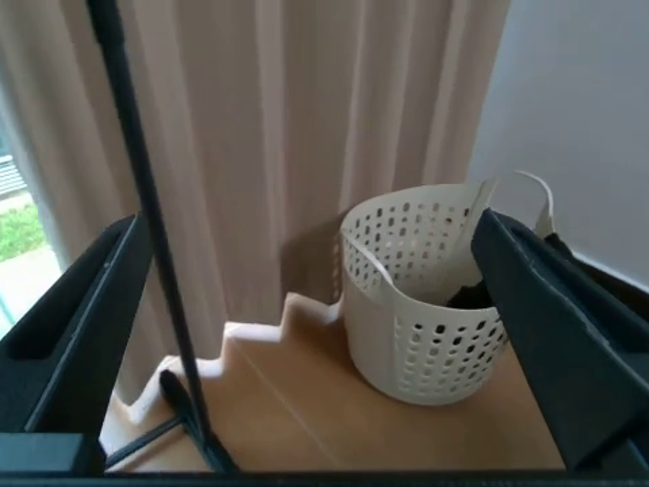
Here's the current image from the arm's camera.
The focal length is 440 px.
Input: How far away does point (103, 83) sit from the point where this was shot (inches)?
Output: Point (103, 83) sits about 24.7 in away.
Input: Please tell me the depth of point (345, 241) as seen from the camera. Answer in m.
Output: 0.817 m from the camera.
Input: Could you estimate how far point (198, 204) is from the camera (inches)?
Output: Looks like 33.3 in.
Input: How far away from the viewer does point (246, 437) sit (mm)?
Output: I'd say 888 mm.
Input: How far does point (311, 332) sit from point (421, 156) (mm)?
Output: Looks like 550 mm.
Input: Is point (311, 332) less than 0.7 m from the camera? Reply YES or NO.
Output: NO
